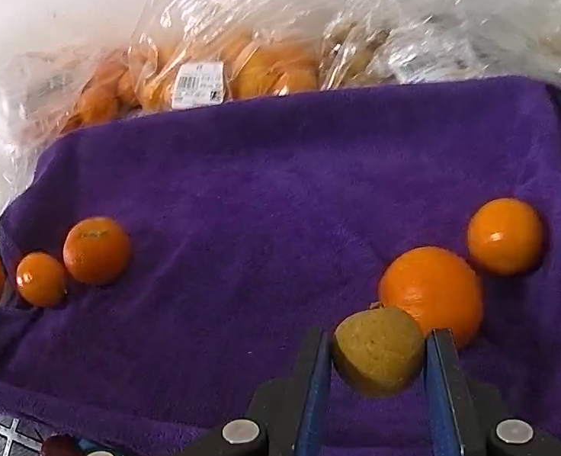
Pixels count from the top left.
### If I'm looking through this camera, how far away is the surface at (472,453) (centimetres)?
6.9

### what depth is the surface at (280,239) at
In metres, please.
0.245

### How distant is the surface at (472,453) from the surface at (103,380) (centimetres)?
19.7

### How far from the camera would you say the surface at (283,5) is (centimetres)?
33.9

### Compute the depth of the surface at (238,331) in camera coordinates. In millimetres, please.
214

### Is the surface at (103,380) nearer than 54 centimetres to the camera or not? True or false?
True.

